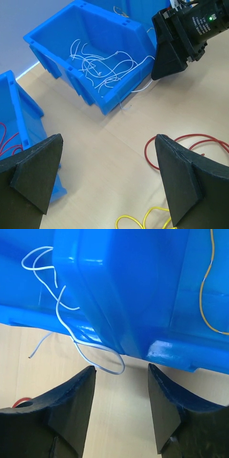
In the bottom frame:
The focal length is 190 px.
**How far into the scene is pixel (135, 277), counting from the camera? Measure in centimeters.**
I'd estimate 8.0 centimeters.

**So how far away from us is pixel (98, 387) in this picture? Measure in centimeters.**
Around 19.1 centimeters.

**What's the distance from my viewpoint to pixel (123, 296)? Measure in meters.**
It's about 0.075 meters away.

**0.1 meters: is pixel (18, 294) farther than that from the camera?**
Yes

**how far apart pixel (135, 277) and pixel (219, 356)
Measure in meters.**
Close to 0.060 meters.

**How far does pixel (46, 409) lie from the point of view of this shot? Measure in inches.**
About 2.6 inches.

